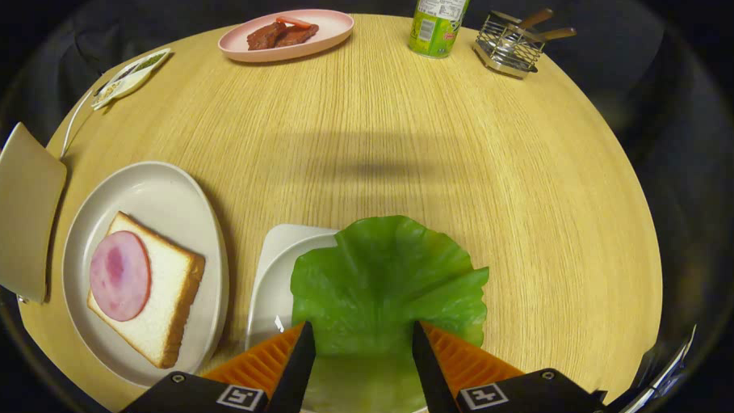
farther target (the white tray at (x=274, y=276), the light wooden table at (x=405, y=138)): light wooden table
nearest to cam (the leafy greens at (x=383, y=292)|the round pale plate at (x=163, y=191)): leafy greens
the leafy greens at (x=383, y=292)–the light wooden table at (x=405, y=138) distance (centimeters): 16
